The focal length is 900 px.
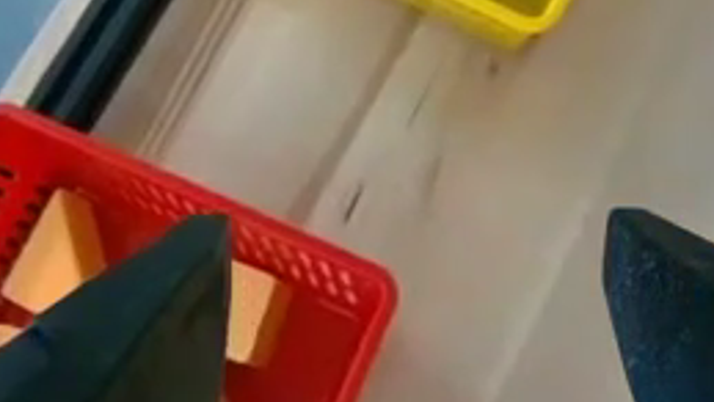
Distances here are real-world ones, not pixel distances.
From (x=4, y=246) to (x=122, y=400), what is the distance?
0.900 ft

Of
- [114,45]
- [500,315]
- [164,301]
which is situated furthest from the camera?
[114,45]

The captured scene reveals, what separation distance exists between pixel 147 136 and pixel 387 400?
0.445 feet

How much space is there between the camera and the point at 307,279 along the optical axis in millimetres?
312

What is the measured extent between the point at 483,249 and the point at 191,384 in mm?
239

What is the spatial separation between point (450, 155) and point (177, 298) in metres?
0.253

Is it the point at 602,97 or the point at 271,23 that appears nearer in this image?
the point at 602,97

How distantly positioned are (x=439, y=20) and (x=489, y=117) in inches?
1.72

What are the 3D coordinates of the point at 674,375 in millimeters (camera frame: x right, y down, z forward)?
(31, 17, 91)

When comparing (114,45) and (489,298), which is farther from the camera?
(114,45)

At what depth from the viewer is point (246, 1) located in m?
0.355

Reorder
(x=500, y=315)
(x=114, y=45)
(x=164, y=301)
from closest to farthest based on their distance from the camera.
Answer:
1. (x=164, y=301)
2. (x=500, y=315)
3. (x=114, y=45)

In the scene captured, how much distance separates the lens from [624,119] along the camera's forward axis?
32.3 centimetres

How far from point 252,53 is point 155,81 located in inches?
1.59

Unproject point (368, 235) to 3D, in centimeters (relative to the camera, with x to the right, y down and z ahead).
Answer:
(0.4, 1.2, 32.7)

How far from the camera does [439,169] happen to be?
0.329 meters

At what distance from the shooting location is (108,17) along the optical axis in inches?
13.75

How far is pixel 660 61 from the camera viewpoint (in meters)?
0.326

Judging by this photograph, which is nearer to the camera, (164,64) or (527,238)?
(527,238)

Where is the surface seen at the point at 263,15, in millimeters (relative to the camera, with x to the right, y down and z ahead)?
(-38, -75, 353)

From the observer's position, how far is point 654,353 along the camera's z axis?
0.095 metres

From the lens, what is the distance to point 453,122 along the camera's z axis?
33.2 cm

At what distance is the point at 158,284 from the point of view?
85 mm
